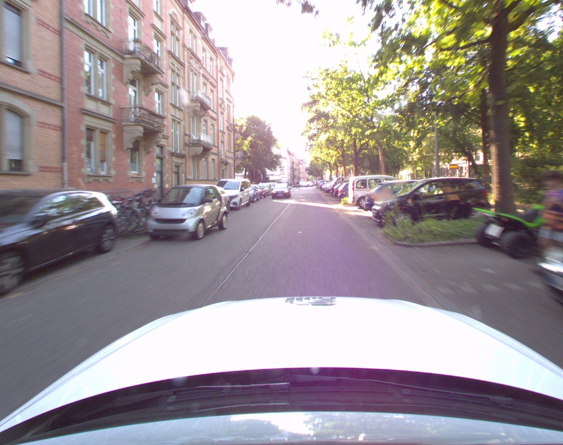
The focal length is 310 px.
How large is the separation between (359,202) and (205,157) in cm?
1865

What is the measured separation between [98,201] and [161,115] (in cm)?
1344

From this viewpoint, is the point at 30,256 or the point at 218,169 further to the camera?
the point at 218,169

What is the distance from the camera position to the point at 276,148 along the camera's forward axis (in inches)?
2356

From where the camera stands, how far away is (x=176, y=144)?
23853 mm

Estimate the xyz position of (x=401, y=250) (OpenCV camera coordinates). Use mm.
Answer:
(2556, 577, 6501)

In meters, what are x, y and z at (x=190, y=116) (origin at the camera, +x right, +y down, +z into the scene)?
(-7.53, -8.78, 25.71)

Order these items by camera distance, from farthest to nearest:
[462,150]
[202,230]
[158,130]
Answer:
[462,150] > [158,130] > [202,230]

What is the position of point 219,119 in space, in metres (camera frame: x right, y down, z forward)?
(-6.82, -11.42, 34.00)

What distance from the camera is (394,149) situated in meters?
46.1

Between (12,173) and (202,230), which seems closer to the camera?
(202,230)

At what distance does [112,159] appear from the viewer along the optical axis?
16361 millimetres

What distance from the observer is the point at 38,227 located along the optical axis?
5602 mm

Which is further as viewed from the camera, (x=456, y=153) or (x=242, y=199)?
(x=456, y=153)

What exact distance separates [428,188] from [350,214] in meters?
5.01

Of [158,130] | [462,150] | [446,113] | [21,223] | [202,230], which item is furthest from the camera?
[462,150]

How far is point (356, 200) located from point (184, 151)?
15165 mm

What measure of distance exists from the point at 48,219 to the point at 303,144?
3949 cm

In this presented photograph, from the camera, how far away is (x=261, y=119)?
62.2 m

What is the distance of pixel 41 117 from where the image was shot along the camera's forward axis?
12.1 metres

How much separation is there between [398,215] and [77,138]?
44.9 ft

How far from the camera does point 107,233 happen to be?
7.63 metres

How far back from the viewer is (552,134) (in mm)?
21281
